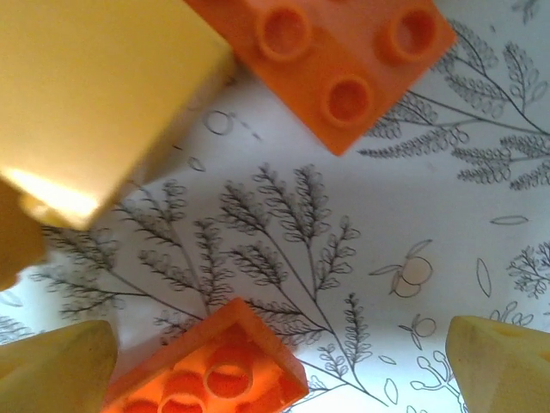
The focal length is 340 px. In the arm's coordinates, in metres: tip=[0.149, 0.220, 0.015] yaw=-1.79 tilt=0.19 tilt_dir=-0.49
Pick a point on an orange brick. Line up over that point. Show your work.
Orange brick: at (215, 374)
Where the gripper would land: (280, 322)
Error right in the image ~ -0.019 m
Error up in the image ~ -0.011 m
Image right, in the arm's axes = (cos(yaw), sin(yaw)) = (cos(-1.79), sin(-1.79)) = (-0.217, -0.976)
Image up, in the arm's axes = (-sin(yaw), cos(yaw)) = (0.976, -0.217)
Move = error right * image right + error up * image up = -0.019 * (-0.217, -0.976) + (-0.011) * (0.976, -0.217) = (-0.007, 0.021) m
Goal = tip + move = (0.149, 0.220) + (-0.007, 0.021) = (0.142, 0.241) m
Distance to move = sqrt((-0.007)**2 + 0.021**2) = 0.022 m
Already lined up (within 0.02 m)? 0.022 >= 0.02, so no
